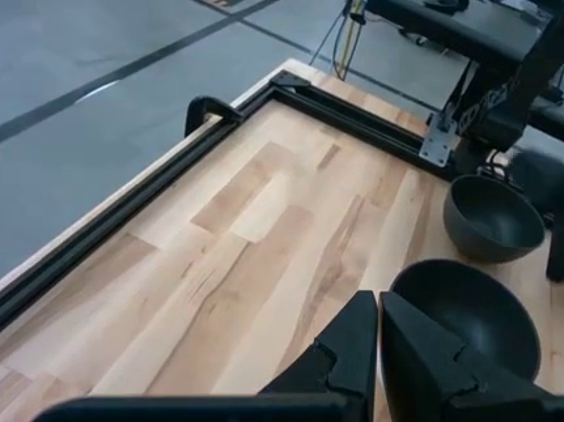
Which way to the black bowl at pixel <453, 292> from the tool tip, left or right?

right

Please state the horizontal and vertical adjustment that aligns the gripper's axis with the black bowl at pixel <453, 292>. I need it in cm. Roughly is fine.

right by 11 cm, down by 15 cm

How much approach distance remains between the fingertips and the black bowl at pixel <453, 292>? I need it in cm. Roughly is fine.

31 cm

